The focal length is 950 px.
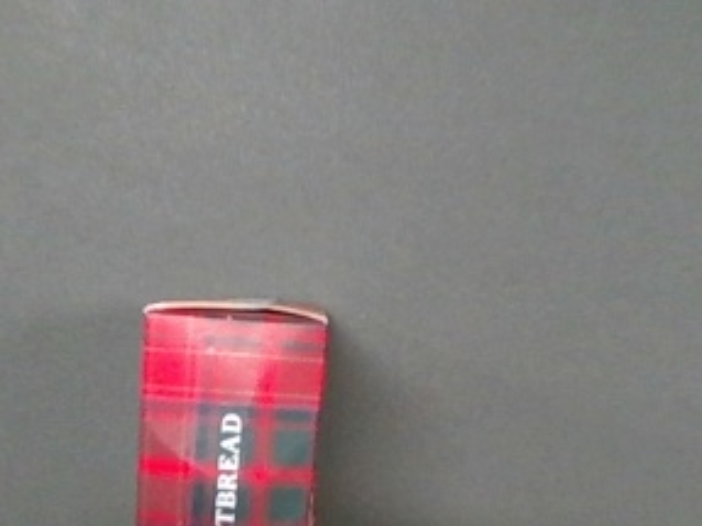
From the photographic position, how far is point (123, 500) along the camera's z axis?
0.983ft

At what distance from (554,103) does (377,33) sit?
0.200ft

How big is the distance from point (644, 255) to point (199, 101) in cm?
15.2

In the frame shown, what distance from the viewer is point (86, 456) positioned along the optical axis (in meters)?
0.299

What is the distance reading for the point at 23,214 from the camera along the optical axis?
0.301 meters

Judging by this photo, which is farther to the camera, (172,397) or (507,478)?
(507,478)

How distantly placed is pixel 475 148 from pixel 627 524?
0.132 meters

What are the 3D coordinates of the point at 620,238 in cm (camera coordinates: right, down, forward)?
(8.6, -0.7, 31.3)

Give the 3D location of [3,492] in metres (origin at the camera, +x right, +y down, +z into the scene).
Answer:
(-0.113, 0.075, 0.297)

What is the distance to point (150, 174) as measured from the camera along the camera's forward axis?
30.5 centimetres

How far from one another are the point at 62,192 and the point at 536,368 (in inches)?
6.42

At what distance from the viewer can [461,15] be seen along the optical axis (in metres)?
0.313

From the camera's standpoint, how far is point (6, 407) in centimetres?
29.8

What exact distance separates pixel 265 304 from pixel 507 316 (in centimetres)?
7.8

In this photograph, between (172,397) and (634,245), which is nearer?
(172,397)

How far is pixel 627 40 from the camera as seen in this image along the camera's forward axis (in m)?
0.316

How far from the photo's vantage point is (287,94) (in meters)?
0.308

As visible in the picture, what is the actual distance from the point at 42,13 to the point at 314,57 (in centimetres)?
8.8

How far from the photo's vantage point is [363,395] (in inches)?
12.03

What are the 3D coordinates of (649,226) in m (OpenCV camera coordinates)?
(0.096, -0.011, 0.314)
